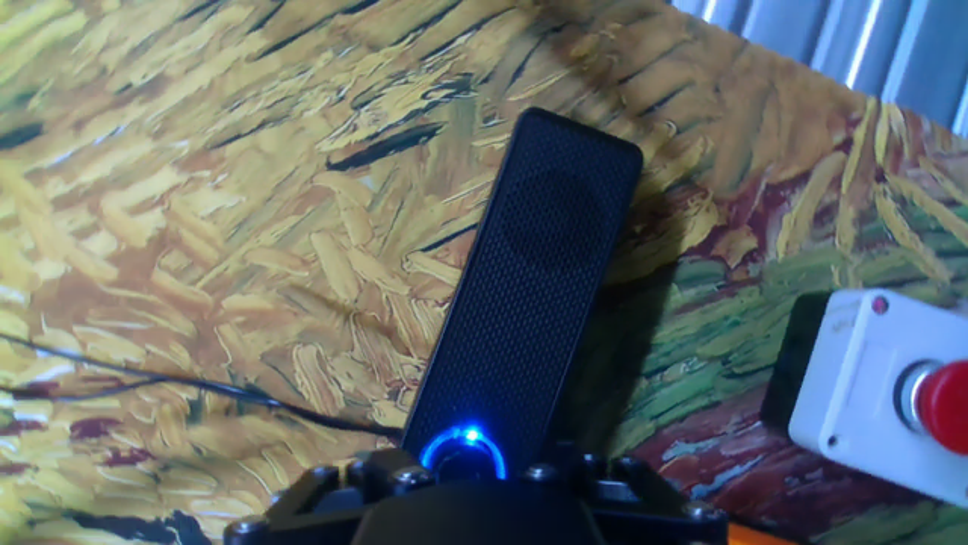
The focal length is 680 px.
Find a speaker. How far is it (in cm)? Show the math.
Position in the image: (563, 189)
Endpoints: (460, 282), (583, 327)
Apparent span = √((583 - 460)² + (327 - 282)²) = 131 px
Actual span ≈ 5.6 cm
Depth = focal length · actual span / apparent span = 680 · 5.6 / 131 = 29.1 cm
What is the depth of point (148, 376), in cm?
34.4
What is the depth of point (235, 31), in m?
0.353
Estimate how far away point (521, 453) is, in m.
0.288
